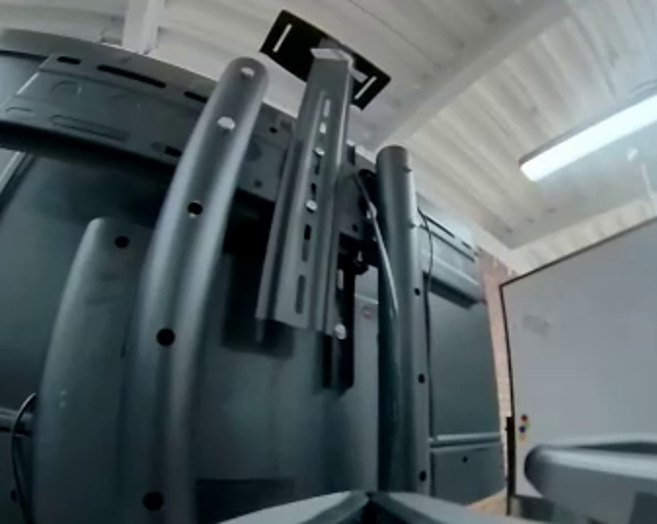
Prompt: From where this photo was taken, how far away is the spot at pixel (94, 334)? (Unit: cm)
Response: 18.7 cm

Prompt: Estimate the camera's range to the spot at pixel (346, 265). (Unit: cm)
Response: 35.1 cm

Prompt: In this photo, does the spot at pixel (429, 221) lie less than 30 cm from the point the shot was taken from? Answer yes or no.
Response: no

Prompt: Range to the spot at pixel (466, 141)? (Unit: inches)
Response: 77.2 in

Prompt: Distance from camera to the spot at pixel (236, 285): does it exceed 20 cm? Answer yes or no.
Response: yes

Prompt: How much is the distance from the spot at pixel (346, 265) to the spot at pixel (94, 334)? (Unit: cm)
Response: 25.8 cm

